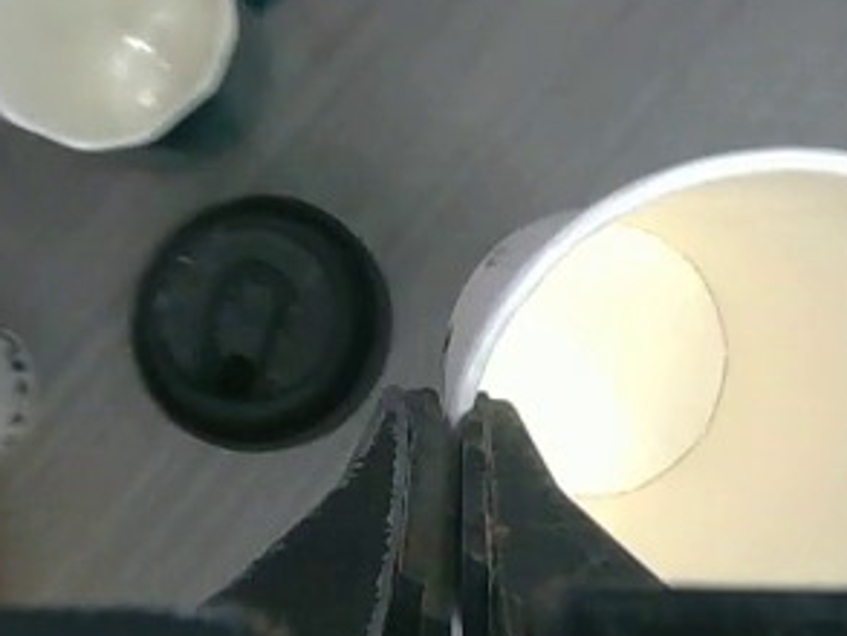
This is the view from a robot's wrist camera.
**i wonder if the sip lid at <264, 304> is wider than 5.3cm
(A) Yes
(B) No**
A

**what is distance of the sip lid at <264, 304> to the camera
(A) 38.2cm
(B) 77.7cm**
A

